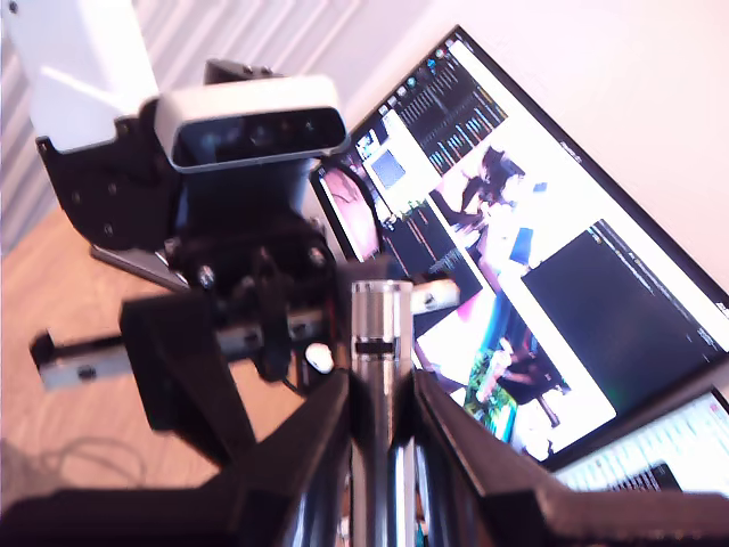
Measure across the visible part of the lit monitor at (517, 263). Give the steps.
Real span ≈ 34.1 cm
Endpoints: (419, 362), (607, 174)
Span in the image = √((607 - 419)² + (362 - 174)²) = 266 px
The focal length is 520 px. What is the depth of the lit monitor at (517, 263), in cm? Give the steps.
Distance from the camera = focal length · real span / span in the image = 520 · 34.1 / 266 = 66.7 cm
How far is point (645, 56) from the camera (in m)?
0.718
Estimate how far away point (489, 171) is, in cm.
72.9
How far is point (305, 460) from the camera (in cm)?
8.6
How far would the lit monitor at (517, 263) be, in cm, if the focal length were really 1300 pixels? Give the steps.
Distance from the camera = focal length · real span / span in the image = 1300 · 34.1 / 266 = 166.7 cm
